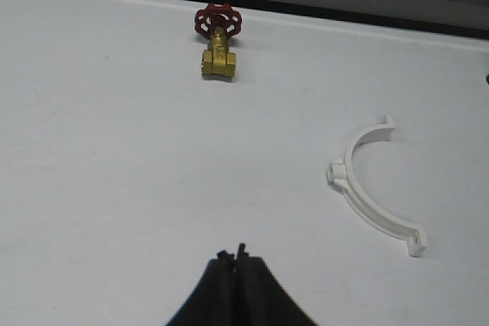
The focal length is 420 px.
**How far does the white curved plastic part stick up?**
1.9 cm

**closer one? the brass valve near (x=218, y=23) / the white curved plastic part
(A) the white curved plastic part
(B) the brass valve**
A

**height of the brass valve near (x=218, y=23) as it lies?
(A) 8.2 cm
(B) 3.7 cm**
B

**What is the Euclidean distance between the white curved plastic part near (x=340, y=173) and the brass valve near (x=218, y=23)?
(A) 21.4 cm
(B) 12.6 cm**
A

